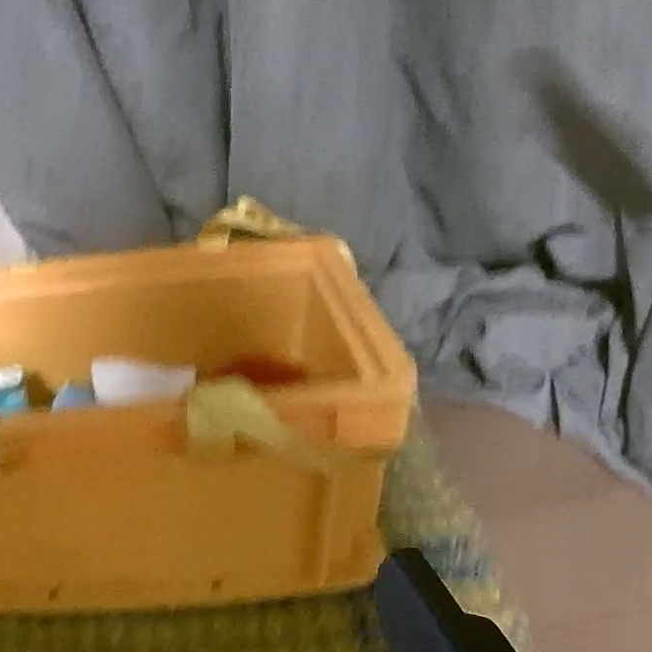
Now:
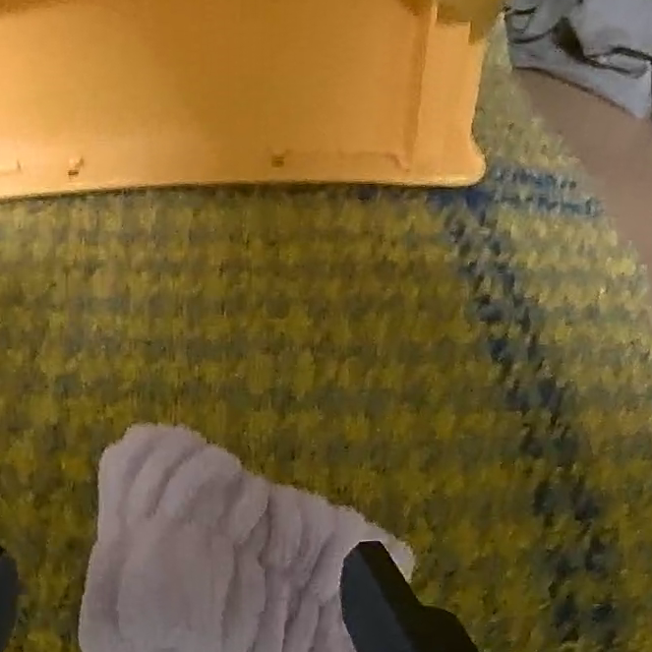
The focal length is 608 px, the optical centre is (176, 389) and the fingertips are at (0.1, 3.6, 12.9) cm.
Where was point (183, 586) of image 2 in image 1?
out of view
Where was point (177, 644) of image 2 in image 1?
out of view
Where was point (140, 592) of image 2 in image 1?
out of view
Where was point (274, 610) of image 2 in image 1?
out of view
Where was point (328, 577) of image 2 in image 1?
out of view
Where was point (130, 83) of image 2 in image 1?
[95, 539]
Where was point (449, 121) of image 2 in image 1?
[354, 528]
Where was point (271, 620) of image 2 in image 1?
out of view
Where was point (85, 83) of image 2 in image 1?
[58, 536]
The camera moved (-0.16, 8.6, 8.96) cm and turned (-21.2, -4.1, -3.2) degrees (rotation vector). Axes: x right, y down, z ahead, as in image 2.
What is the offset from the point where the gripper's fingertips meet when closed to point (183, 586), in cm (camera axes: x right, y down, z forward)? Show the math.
In image 1: out of view, so can't triangulate
Estimated depth ≈ 11.2 cm
Right of the camera ≈ 0.1 cm
Down from the camera ≈ 3.8 cm
Offset = (right, down, depth) - fingertips = (0.1, 3.8, 11.2) - (0.1, 3.6, 12.9) = (0.0, 0.2, -1.7) cm
Between the fingers? yes
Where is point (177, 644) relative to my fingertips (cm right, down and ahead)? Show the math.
In image 1: out of view, so can't triangulate
Estimated depth ≈ 11.1 cm
Right of the camera ≈ 0.0 cm
Down from the camera ≈ 5.0 cm
Offset = (right, down, depth) - fingertips = (0.0, 5.0, 11.1) - (0.1, 3.6, 12.9) = (-0.1, 1.4, -1.8) cm
Between the fingers? yes
